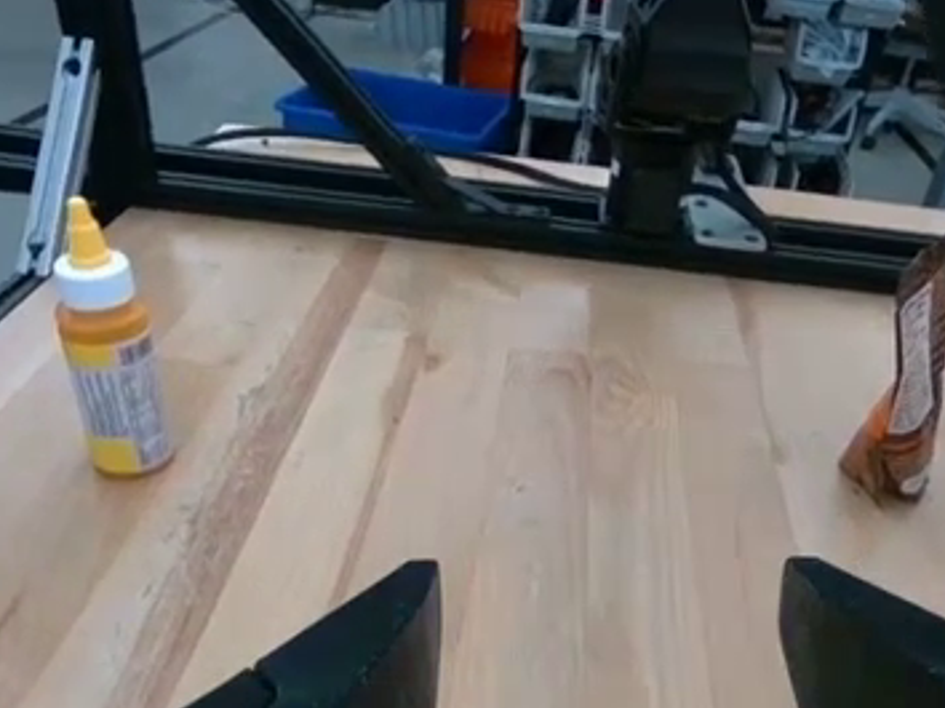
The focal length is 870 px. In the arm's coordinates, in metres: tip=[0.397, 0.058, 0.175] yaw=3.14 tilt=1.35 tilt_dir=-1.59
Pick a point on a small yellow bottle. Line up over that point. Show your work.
Small yellow bottle: at (102, 316)
Spot straight below the gripper: below the picture
Offset right in the picture ≈ -0.170 m
Offset up in the picture ≈ 0.224 m
Picture right, in the arm's axes = (cos(yaw), sin(yaw)) = (cos(3.14), sin(3.14)) = (-1.000, 0.002)
Picture up, in the arm's axes = (-sin(yaw), cos(yaw)) = (-0.002, -1.000)
Move = offset right × picture right + offset up × picture up = -0.170 × (-1.000, 0.002) + 0.224 × (-0.002, -1.000) = (0.170, -0.224) m
Goal = tip + move = (0.397, 0.058) + (0.170, -0.224) = (0.567, -0.166) m
Distance to move = √(0.170² + (-0.224)²) = 0.281 m
Lined up to begin with (within 0.02 m)? 0.281 ≥ 0.02, so no
